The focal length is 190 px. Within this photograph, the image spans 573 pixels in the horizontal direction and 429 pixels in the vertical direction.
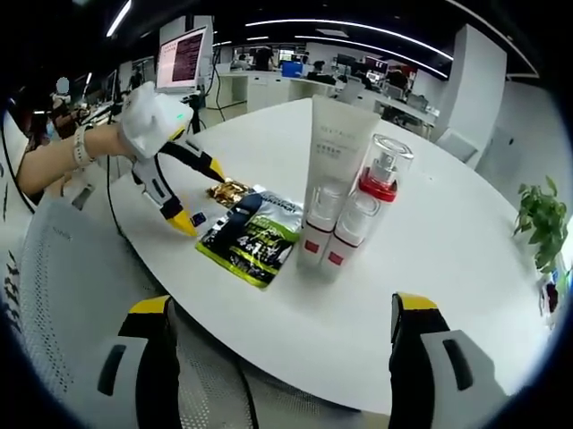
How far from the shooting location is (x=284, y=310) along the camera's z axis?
0.194 m

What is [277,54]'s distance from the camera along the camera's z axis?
312.2 centimetres

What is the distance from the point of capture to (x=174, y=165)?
0.387m

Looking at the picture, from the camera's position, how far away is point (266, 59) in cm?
303.5

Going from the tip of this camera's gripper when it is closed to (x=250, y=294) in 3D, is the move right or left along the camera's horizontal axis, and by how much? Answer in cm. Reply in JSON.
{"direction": "left", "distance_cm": 5.1}

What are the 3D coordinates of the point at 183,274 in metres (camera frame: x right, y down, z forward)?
(-0.131, 0.078, 0.213)

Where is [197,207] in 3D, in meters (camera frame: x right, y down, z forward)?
(-0.146, -0.012, 0.296)

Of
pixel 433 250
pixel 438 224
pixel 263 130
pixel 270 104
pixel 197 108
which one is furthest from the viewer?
pixel 270 104

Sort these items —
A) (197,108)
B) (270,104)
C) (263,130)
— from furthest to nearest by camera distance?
(270,104)
(197,108)
(263,130)

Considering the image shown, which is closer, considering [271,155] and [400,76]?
[271,155]

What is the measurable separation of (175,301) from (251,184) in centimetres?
24.0

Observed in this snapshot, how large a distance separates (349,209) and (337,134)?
66mm

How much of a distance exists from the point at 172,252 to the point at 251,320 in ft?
0.481

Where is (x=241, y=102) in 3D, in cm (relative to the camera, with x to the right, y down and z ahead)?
(-84.5, -224.5, 321.5)

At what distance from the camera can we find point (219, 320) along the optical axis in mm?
179

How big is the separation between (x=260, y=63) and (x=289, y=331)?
14.914 ft

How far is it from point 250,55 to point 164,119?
4.662 meters

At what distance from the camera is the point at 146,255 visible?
0.732 feet

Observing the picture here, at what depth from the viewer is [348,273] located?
0.232m

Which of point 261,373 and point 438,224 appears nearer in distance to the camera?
point 261,373

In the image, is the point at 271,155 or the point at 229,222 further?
the point at 271,155

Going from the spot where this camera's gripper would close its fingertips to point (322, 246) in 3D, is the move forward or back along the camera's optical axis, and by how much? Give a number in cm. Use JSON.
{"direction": "forward", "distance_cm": 6.0}

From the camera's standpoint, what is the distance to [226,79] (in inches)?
106.17

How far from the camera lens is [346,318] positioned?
0.619ft

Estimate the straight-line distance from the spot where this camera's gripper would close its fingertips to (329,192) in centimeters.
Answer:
8.4

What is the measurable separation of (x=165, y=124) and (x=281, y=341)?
25.5cm

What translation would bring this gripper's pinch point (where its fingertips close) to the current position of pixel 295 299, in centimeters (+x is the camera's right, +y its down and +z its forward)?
(0.3, 4.3, 7.7)
